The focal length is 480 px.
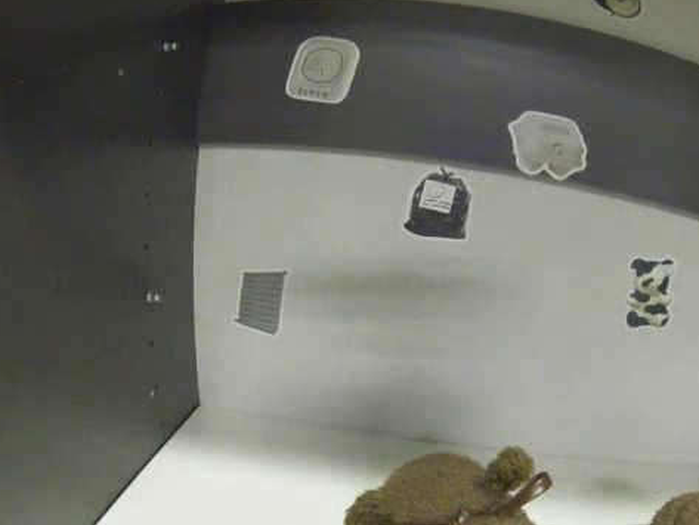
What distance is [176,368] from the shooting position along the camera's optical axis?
27.9 centimetres

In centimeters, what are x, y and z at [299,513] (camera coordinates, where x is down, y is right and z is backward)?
(14.5, -2.8, -21.0)

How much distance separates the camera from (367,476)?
25.0cm

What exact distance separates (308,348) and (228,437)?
0.277 feet

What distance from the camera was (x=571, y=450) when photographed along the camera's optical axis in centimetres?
29.4

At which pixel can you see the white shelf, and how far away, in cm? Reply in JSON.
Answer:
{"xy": [231, 496], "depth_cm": 21.7}

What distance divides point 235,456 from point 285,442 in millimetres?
36

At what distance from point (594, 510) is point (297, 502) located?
179 millimetres

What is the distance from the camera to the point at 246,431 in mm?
288

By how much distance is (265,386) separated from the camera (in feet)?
1.018

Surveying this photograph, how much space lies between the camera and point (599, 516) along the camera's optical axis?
21.1 centimetres

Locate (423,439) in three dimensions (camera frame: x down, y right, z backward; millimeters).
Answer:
(140, 52, -305)

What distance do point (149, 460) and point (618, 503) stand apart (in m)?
0.293

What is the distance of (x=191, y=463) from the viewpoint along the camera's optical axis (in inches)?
9.49

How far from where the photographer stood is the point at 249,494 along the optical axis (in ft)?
0.726
